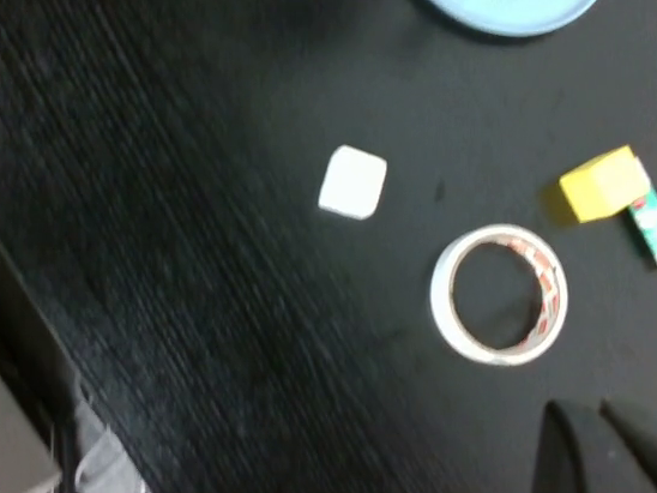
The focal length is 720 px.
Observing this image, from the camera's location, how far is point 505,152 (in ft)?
1.788

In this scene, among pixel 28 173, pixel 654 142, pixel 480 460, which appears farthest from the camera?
pixel 654 142

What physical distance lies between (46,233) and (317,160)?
0.607ft

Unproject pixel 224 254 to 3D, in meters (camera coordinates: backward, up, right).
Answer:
(-0.479, -0.006, -0.069)

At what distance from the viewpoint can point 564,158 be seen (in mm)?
558

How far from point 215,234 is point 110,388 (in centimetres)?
11.8

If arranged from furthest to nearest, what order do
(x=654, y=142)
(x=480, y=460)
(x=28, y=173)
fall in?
(x=654, y=142)
(x=480, y=460)
(x=28, y=173)

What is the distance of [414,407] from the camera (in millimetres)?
503

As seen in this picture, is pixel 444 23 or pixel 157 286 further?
pixel 444 23

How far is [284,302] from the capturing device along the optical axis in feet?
1.595

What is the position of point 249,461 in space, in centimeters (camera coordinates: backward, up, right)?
(-46.8, -13.9, -5.1)

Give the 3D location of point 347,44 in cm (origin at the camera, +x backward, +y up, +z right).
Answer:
(-51.9, 14.4, 1.3)

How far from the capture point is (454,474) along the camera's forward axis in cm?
50.6

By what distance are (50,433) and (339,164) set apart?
734mm

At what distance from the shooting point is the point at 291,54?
50.7 centimetres

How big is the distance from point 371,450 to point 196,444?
0.118m

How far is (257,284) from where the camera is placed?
1.583ft

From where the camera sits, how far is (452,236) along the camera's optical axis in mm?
526

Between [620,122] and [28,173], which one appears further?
[620,122]

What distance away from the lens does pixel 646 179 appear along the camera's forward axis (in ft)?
1.890

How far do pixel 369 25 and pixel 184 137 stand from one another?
0.522 feet

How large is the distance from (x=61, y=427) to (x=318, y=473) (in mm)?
734
